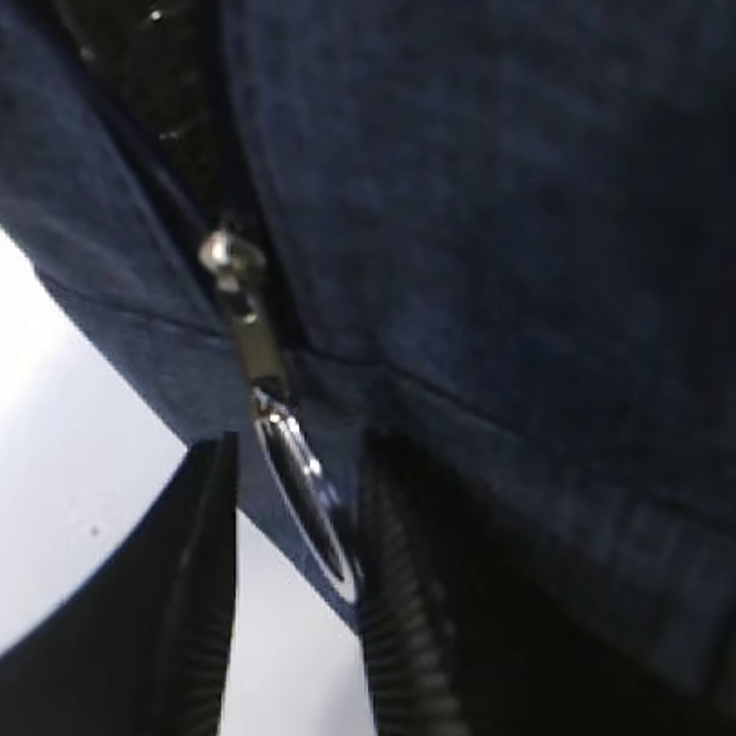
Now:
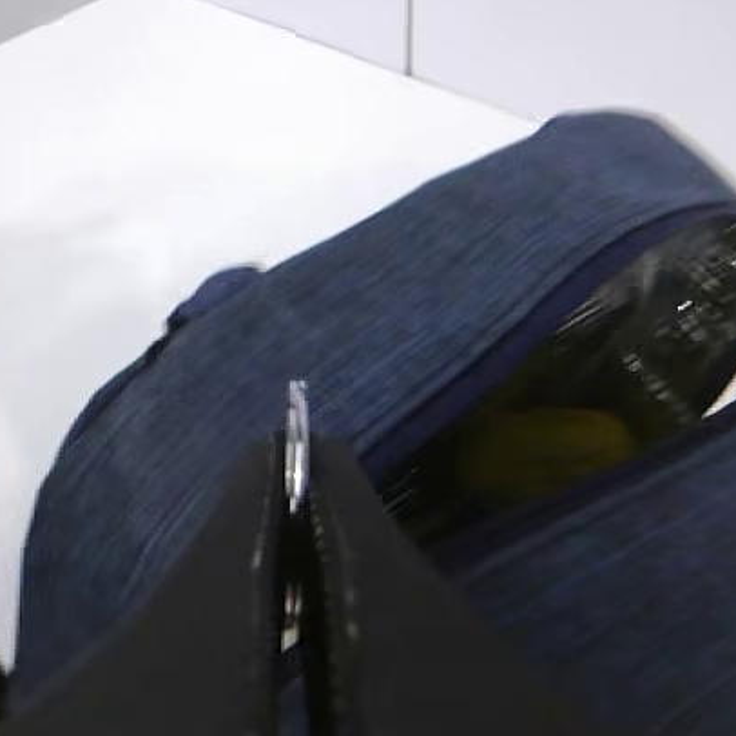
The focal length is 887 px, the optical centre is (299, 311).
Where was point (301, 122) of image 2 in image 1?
out of view
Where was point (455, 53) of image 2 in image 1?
out of view
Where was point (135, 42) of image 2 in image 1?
out of view
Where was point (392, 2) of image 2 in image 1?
out of view
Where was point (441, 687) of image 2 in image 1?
on the gripper
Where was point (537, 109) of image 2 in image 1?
out of view
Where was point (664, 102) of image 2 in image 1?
out of view
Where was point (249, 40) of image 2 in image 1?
out of view
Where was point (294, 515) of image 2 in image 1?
on the gripper
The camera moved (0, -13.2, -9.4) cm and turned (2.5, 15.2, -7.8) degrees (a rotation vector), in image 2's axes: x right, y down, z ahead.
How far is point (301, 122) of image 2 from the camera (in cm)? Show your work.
Same point in image 1: out of view, so can't triangulate
Estimated depth ~ 63.3 cm
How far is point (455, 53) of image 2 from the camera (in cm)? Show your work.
Same point in image 1: out of view, so can't triangulate
Estimated depth ~ 62.1 cm
